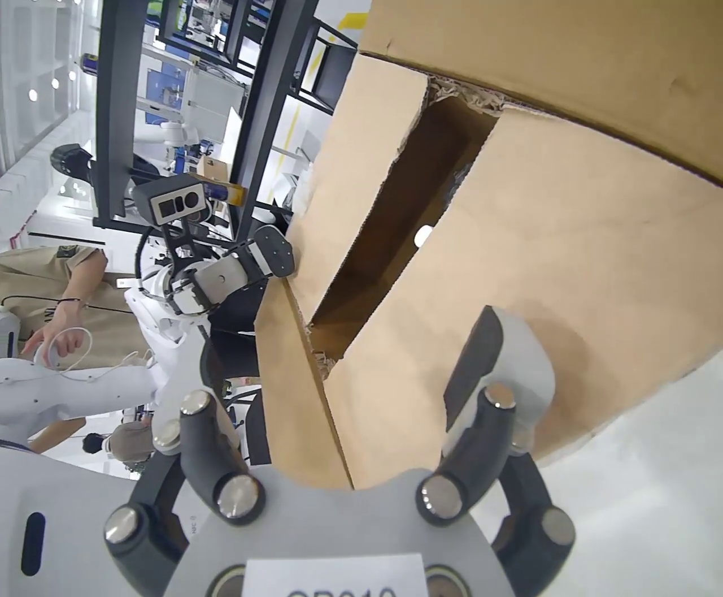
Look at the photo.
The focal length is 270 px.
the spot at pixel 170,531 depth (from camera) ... 62 mm.
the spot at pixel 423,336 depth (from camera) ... 157 mm.
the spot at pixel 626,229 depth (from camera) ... 84 mm.
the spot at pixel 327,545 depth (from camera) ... 51 mm.
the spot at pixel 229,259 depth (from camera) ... 303 mm.
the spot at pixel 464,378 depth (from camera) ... 84 mm.
